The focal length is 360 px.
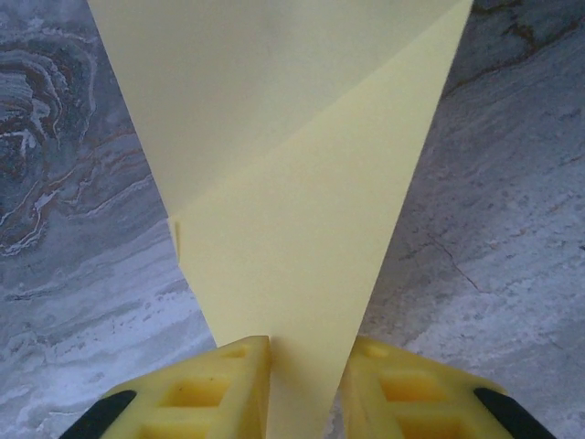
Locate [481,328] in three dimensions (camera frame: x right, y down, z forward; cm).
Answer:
(5.2, 3.1, 10.0)

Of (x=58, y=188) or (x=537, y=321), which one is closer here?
(x=537, y=321)

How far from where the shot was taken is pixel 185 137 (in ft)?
0.37

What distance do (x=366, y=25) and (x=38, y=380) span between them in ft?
0.52

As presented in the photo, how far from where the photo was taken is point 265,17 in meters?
0.10

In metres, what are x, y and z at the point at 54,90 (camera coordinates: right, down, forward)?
(-0.087, -0.047, 0.127)

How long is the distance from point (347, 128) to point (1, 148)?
0.13 metres

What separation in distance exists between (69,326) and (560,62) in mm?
175

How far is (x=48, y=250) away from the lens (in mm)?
128

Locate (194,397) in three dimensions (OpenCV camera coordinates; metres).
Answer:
(-0.021, 0.036, 0.072)

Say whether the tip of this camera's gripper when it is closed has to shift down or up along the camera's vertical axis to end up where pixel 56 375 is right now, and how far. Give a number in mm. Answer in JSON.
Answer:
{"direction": "down", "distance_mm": 21}

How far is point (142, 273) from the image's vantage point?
4.74 inches

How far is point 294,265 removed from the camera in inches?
3.75

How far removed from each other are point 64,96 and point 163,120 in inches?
1.66

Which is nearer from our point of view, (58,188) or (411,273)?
(411,273)

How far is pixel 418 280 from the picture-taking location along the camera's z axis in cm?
10.4

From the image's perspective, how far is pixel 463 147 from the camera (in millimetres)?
101

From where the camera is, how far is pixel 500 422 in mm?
53

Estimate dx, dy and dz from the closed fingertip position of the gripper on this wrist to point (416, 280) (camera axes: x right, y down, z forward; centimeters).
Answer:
(3.3, -1.8, 1.1)

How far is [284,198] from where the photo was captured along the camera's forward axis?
99 millimetres

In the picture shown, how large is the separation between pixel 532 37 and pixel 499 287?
70 mm

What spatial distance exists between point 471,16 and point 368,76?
1.52 inches

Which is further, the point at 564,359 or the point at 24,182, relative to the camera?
the point at 24,182

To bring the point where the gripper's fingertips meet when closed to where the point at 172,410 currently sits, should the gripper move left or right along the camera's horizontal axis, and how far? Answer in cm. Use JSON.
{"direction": "left", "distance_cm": 2.2}

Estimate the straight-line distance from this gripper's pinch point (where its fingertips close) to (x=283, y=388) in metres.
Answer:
0.01
